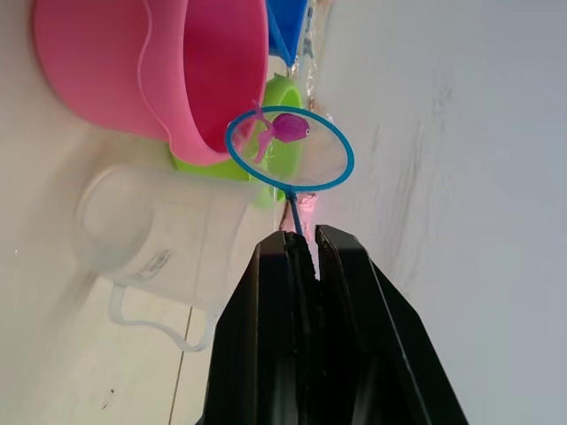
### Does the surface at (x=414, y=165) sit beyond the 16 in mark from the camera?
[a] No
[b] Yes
b

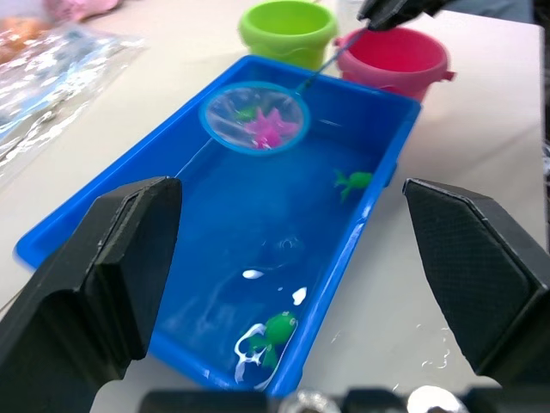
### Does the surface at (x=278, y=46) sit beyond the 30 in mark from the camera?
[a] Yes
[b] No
b

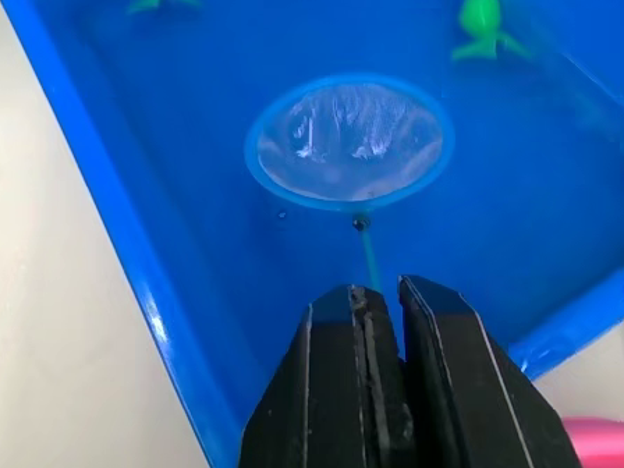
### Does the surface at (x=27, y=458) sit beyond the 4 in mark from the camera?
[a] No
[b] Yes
b

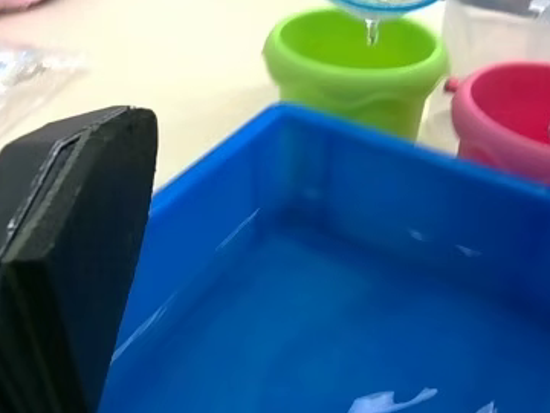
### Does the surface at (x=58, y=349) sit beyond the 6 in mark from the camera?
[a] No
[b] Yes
a

